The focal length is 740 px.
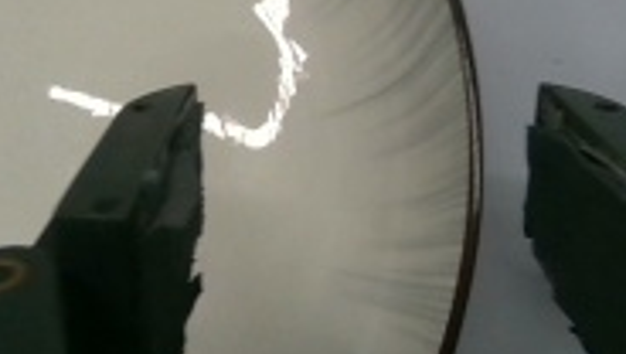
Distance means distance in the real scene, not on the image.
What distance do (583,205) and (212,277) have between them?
6.9 cm

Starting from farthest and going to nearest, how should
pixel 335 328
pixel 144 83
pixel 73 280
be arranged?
pixel 144 83, pixel 335 328, pixel 73 280

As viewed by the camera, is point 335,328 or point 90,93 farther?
point 90,93

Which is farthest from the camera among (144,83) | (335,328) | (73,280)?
(144,83)

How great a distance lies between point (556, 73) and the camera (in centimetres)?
13.1

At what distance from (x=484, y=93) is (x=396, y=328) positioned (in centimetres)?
4.7

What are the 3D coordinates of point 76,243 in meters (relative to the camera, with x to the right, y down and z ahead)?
(-0.023, 0.006, 0.072)

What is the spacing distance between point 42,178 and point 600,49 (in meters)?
0.109

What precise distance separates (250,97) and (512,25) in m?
0.050

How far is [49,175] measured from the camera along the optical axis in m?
0.147

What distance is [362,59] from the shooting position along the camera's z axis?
0.126 metres

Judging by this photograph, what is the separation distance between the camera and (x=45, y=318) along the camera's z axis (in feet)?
0.210

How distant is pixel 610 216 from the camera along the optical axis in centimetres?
7.7

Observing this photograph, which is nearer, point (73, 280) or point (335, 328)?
point (73, 280)

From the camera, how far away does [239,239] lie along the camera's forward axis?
131 millimetres

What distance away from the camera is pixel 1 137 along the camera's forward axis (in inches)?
6.00

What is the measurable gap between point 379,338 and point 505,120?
0.046m

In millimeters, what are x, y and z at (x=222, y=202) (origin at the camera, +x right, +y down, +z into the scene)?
(-16, 4, 133)

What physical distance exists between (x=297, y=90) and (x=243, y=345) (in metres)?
0.045

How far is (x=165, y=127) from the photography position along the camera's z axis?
8.8cm

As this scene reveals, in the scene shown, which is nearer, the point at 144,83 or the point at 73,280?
the point at 73,280

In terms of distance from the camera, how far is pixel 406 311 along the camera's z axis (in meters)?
0.110

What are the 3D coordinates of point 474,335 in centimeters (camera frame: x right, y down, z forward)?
(2.7, 2.6, 12.5)
